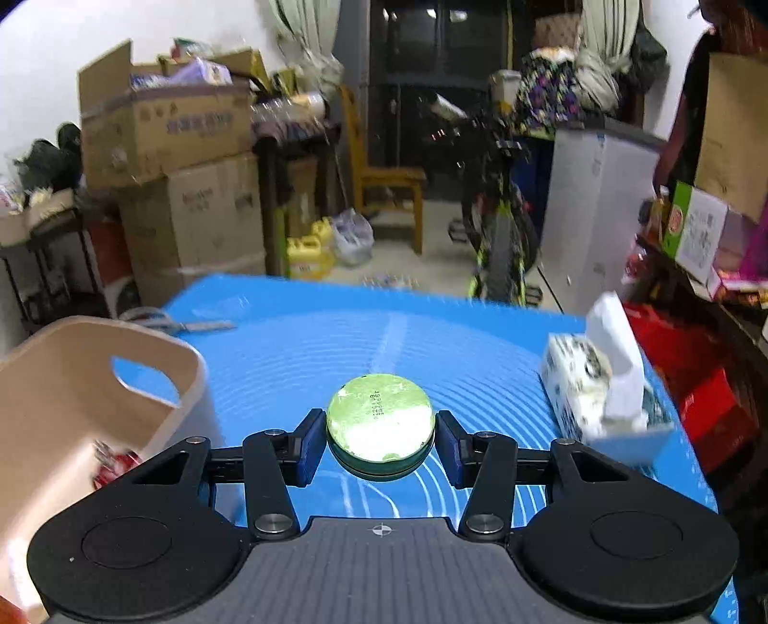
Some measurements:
The horizontal direction the tissue pack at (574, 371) must move in the image to reach the green lid is left.
Pushing the tissue pack to the green lid moves it, in depth from the camera, closer
